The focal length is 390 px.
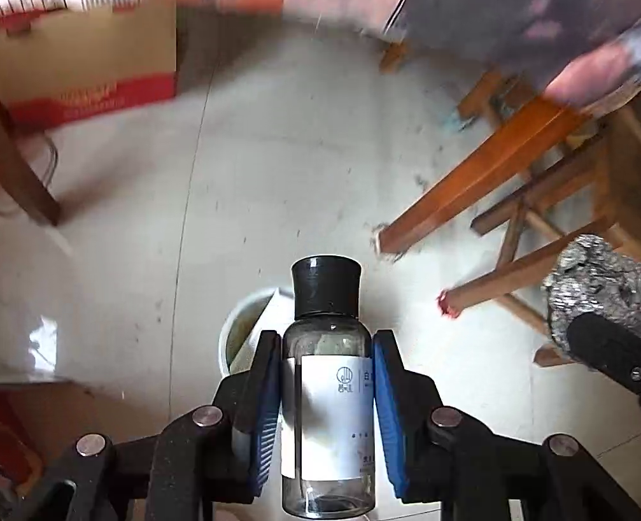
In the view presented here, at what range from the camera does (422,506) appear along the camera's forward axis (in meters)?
0.65

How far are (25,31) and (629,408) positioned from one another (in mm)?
1730

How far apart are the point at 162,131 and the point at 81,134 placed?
0.18 m

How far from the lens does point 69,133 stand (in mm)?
676

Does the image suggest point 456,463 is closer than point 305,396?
Yes

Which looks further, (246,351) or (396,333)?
(396,333)

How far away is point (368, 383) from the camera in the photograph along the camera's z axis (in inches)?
4.29

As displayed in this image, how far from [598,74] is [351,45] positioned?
853 mm

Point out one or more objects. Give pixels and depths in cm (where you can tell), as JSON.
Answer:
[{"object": "clear plastic bottle", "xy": [326, 408]}, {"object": "foil ball", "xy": [599, 290]}, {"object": "cardboard box", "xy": [80, 64], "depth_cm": 54.2}, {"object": "small white trash bin", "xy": [247, 328], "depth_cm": 55.4}]

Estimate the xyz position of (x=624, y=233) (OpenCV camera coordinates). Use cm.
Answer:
(37.3, -2.9, 37.5)

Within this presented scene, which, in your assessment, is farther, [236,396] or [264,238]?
[264,238]

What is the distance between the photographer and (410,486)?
6.7 centimetres

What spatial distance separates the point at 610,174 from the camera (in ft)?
1.39

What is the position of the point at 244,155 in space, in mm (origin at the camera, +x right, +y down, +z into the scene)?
(-155, -214, 770)

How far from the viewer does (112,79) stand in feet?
2.03

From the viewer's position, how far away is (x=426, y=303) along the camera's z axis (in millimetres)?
782

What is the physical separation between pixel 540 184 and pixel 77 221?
0.88 m

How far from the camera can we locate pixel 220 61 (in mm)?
825
